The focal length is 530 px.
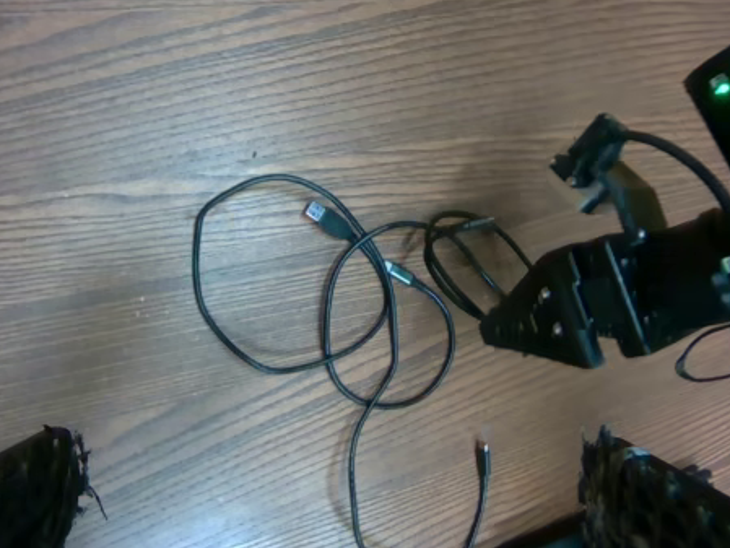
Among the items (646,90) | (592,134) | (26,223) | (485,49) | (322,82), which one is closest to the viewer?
(592,134)

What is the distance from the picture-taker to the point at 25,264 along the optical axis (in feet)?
1.143

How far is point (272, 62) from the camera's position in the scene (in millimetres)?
407

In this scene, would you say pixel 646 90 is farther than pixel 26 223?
Yes

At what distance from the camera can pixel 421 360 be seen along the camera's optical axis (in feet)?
1.499

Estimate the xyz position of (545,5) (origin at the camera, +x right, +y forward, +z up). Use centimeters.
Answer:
(16.8, 49.8, 25.1)

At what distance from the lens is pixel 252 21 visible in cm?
40.2

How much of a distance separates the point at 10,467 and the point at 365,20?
435mm

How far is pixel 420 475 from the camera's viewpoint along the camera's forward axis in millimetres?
458

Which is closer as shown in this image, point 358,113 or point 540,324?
point 540,324

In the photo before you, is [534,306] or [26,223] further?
[26,223]

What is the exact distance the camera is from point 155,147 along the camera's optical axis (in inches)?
14.86

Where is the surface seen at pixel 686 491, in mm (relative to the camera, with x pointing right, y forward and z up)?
(45, 76, -31)

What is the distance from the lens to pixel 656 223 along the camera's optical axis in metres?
0.310

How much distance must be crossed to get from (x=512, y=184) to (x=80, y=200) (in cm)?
35.9

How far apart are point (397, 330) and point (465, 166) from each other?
6.17 inches

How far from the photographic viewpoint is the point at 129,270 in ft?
1.221

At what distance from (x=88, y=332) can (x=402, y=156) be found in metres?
0.279

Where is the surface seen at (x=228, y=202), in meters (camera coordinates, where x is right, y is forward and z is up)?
(-0.104, 0.397, 0.054)

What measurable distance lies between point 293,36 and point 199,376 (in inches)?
10.77

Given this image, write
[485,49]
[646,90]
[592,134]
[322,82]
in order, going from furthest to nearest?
1. [646,90]
2. [485,49]
3. [322,82]
4. [592,134]

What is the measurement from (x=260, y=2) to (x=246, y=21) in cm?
2.0

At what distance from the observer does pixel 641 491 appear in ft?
0.277
